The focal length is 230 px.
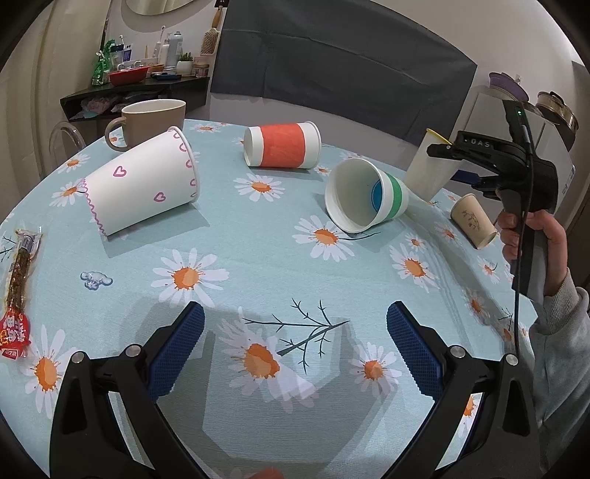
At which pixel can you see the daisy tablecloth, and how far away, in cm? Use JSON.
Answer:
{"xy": [258, 258], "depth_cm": 17.6}

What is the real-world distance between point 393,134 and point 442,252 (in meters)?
0.85

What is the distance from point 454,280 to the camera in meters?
0.22

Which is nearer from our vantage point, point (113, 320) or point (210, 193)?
point (113, 320)

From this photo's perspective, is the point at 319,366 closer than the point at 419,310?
Yes

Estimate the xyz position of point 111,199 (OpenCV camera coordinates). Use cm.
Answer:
(-13.0, -2.9, 12.1)

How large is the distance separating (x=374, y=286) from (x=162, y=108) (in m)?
0.38

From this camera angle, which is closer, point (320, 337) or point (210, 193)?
point (320, 337)

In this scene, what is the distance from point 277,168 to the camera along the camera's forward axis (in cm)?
30.3

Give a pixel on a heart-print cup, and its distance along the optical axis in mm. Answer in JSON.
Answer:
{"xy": [144, 184], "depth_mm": 136}

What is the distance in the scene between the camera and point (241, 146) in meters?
0.34

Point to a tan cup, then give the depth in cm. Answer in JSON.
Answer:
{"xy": [474, 221], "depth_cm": 30.5}

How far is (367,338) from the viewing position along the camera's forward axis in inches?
5.73

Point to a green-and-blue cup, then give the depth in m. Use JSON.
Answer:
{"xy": [365, 195], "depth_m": 0.237}

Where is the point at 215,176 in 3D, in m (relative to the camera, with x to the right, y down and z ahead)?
(-0.093, -0.075, 0.250)

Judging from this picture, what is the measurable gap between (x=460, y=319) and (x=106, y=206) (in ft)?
1.08

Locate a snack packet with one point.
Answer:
[18, 287]

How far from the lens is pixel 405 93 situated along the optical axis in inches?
29.71

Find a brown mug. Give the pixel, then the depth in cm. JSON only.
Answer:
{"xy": [151, 122], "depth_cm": 22.1}

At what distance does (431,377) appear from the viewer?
0.200ft

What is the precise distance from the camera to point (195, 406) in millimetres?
86

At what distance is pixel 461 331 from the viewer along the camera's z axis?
16.8cm

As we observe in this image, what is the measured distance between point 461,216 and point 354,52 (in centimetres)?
79.0
